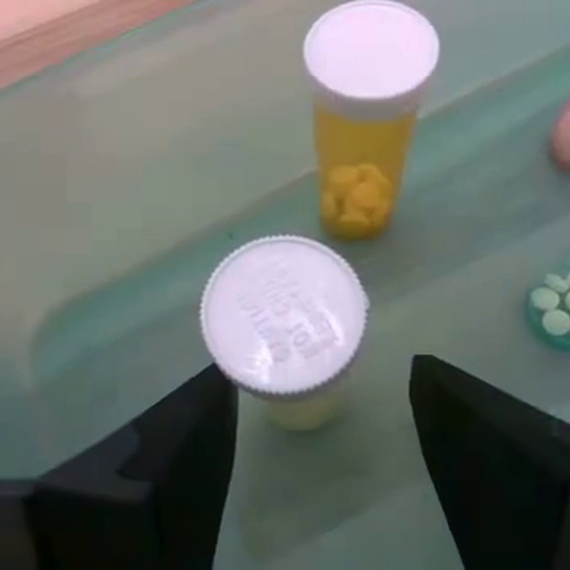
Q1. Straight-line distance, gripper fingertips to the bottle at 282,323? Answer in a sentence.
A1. Right now, the bottle at 282,323 is 0.027 m from the gripper tips.

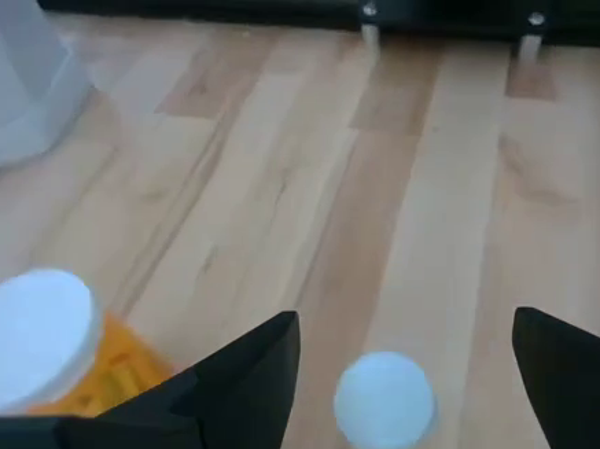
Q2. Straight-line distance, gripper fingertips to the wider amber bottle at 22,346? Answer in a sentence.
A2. Right now, the wider amber bottle at 22,346 is 0.115 m from the gripper tips.

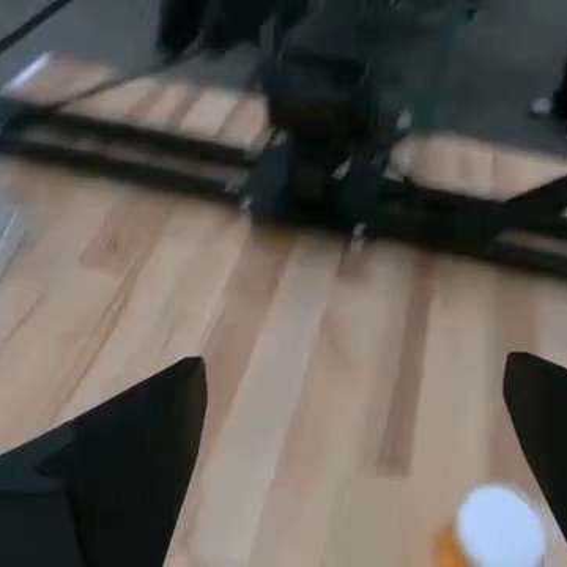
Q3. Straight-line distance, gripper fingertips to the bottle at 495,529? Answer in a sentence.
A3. Right now, the bottle at 495,529 is 0.205 m from the gripper tips.

